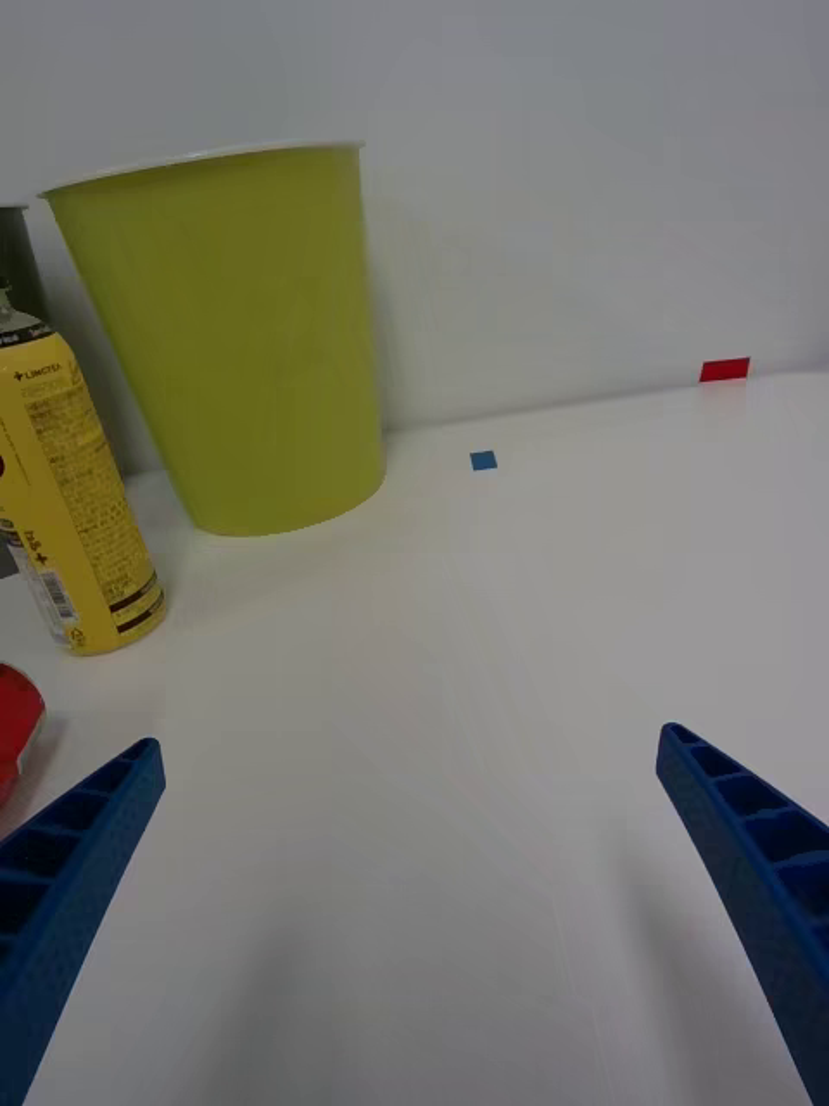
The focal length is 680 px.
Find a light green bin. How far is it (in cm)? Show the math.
Position in the image: (240, 337)
Endpoints: (198, 159), (248, 536)
Apparent size = sqrt((248 - 198)**2 + (536 - 159)**2) = 380 px
True size ~ 22.9 cm
Distance from the camera = focal length * true size / apparent size = 680 * 22.9 / 380 = 41.0 cm
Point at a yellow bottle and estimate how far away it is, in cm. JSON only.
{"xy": [71, 500], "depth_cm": 33.0}
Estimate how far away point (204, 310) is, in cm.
38.9
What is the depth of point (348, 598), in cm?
38.3
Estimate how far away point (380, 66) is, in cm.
48.6
